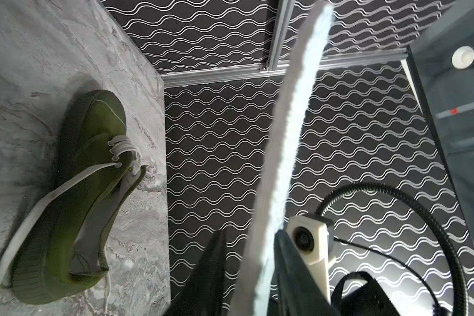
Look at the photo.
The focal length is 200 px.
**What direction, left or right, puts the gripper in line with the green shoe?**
left

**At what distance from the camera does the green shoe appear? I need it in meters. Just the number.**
0.201

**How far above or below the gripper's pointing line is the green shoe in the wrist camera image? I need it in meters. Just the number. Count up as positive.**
-0.116

